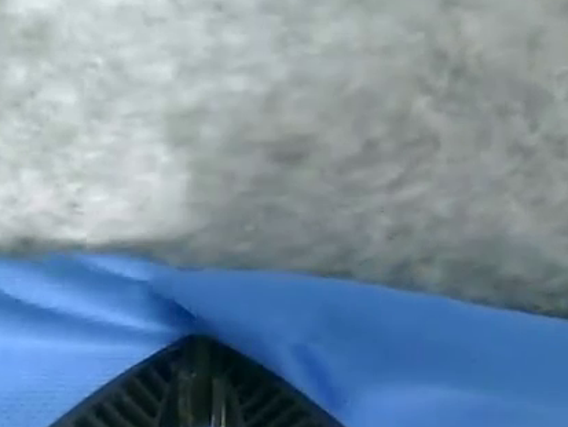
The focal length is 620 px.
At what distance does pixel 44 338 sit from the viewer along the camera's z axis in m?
0.111

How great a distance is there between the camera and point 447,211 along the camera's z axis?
0.107m

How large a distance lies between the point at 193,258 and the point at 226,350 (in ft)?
0.066

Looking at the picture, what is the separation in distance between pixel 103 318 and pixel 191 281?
0.058ft

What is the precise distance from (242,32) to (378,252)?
0.143 ft

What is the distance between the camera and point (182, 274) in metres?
0.110

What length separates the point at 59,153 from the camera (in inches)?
4.06

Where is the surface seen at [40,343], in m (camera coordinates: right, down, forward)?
(-0.045, 0.024, 0.111)

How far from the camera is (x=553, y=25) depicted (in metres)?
0.097

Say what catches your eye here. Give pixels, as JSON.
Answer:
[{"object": "blue shirt", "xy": [461, 365]}]

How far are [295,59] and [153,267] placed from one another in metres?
0.043

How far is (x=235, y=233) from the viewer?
10.8cm

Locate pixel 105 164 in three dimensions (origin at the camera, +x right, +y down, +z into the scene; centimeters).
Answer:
(-3.0, -0.8, 10.4)

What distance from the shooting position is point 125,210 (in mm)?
107

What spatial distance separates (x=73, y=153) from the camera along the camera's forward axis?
0.103 meters
